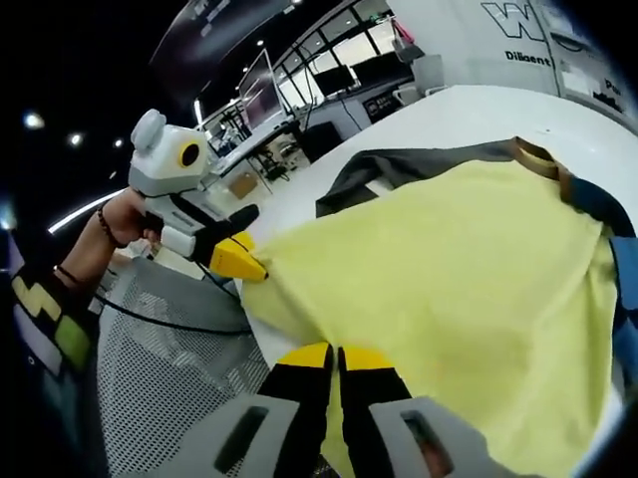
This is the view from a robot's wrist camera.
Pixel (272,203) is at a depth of 44 cm.
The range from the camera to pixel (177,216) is 14 cm.
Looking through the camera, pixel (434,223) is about 19 cm away.
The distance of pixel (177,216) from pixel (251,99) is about 69 cm.
